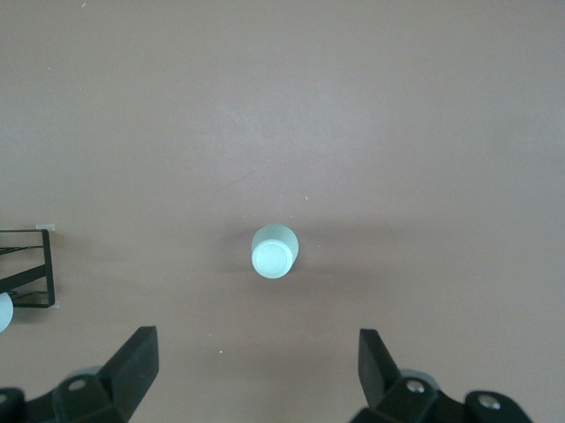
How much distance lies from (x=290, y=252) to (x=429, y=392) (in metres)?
0.38

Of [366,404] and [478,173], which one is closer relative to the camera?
[478,173]

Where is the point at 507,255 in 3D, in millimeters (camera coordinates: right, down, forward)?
(361, 69, 549)

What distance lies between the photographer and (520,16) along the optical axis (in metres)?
0.51

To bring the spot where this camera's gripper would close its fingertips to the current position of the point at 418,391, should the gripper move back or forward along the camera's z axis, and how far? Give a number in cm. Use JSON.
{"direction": "back", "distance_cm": 6.2}

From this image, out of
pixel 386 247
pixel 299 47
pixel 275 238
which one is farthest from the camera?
pixel 386 247

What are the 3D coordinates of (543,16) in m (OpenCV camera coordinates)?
(0.384, -0.292, 0.504)

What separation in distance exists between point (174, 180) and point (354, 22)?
1.208 feet

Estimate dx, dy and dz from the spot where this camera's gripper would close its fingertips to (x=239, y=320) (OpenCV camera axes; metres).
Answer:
(-0.065, 0.121, 0.408)

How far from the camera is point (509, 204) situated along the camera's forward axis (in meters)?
0.54

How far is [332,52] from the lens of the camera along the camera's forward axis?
1.694ft

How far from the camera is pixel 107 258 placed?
0.56 meters

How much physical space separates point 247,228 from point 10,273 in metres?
0.41

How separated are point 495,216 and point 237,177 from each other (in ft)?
1.36

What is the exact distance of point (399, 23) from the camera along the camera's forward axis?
0.51 meters

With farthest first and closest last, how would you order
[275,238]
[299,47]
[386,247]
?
[386,247]
[299,47]
[275,238]

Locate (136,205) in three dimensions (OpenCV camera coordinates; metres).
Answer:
(-0.240, -0.012, 0.552)

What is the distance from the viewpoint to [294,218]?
1.801ft

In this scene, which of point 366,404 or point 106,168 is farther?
point 366,404

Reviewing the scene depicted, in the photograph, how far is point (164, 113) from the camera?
533mm

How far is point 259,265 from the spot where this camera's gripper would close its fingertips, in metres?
0.31

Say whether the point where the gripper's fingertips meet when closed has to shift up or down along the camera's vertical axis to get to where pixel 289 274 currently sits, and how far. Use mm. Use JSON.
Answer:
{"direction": "down", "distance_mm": 41}

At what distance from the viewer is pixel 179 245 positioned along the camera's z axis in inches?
21.97

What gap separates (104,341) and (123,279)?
4.61 inches

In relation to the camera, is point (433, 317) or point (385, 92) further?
point (433, 317)

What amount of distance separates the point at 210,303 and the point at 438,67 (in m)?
0.52

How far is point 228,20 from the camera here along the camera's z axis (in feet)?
1.69
